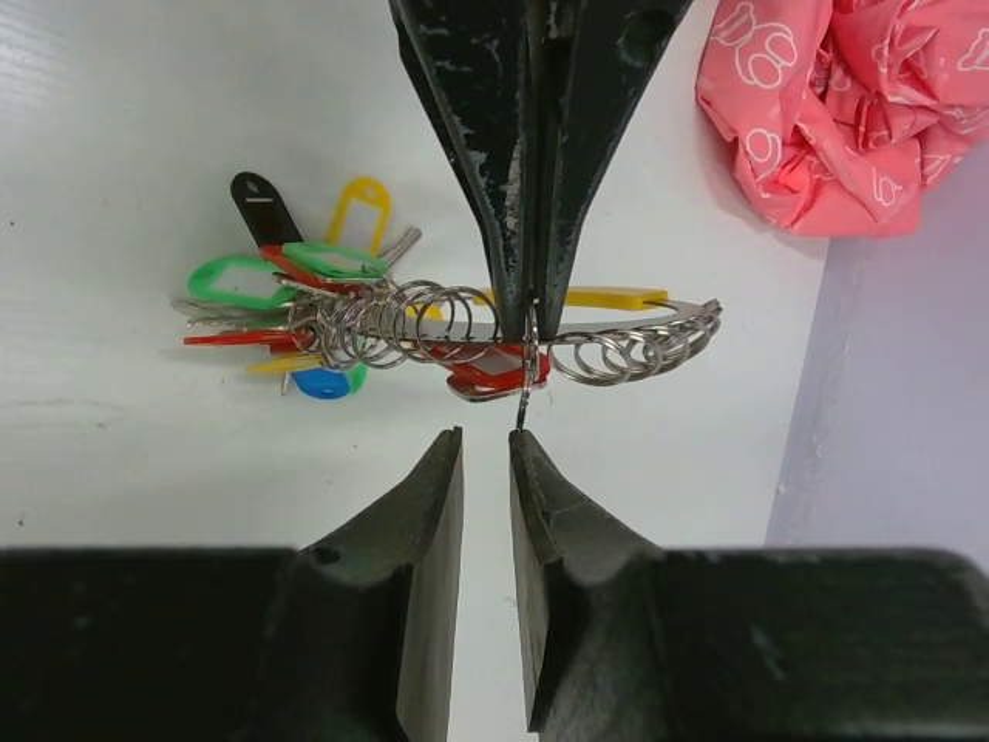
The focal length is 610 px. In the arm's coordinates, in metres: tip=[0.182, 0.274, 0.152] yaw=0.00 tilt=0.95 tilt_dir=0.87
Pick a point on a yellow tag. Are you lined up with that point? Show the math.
Yellow tag: at (368, 192)
Where the gripper would land, going straight down: (266, 359)
Gap right in the picture ~ 0.052 m
Gap up in the picture ~ 0.069 m
Picture right, in the arm's axes = (cos(yaw), sin(yaw)) = (cos(0.00), sin(0.00)) = (1.000, 0.000)
Picture up, in the arm's axes = (-sin(yaw), cos(yaw)) = (0.000, 1.000)
Move = gap right * picture right + gap up * picture up = 0.052 * (1.000, 0.000) + 0.069 * (0.000, 1.000) = (0.052, 0.069) m
Target = tip + move = (0.182, 0.274) + (0.052, 0.069) = (0.234, 0.343) m
Distance to move = sqrt(0.052**2 + 0.069**2) = 0.086 m
Lined up (within 0.02 m)? 0.086 >= 0.02, so no
